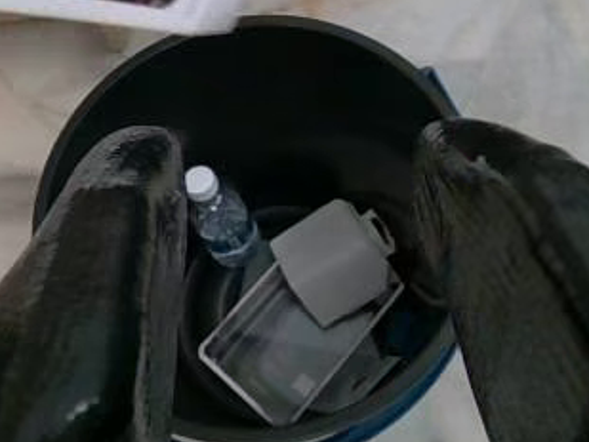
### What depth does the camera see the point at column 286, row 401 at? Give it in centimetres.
approximately 73.2 centimetres

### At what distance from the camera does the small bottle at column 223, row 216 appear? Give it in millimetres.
approximately 706 millimetres

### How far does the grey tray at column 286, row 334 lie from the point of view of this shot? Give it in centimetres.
approximately 75.3 centimetres

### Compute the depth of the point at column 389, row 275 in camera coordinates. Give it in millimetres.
approximately 738 millimetres

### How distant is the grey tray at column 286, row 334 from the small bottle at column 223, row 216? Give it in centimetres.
approximately 13.4 centimetres

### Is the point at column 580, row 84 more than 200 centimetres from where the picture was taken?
no

